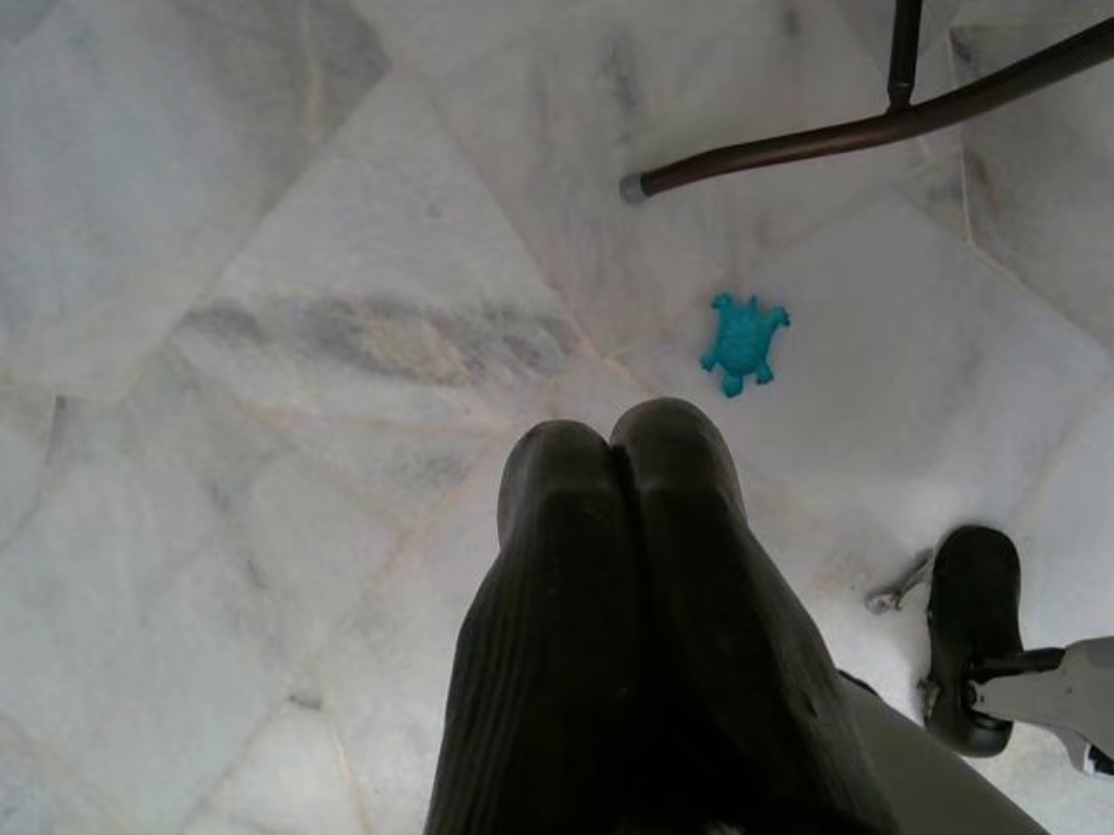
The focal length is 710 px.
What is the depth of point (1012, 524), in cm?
62.4
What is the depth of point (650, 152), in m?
0.671
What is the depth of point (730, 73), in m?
0.670
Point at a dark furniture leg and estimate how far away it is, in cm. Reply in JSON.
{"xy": [834, 129], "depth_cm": 52.5}
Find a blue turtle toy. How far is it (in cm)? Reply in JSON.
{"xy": [745, 340], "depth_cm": 63.8}
